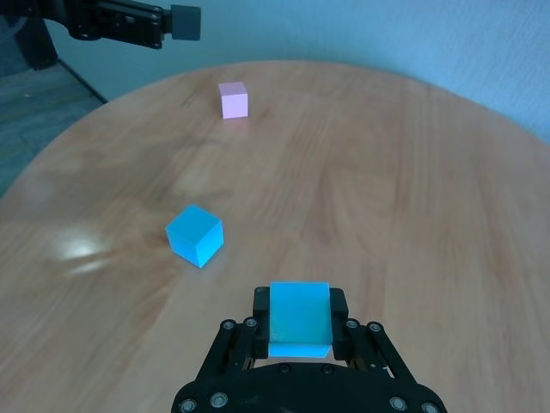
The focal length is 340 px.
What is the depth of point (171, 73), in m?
1.058
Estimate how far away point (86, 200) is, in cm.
30.7
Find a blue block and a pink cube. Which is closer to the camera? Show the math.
Blue block: at (195, 232), depth ≈ 25.1 cm
Pink cube: at (234, 94), depth ≈ 38.8 cm
Depths: 25.1 < 38.8
Closer: blue block
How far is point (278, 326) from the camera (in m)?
0.153
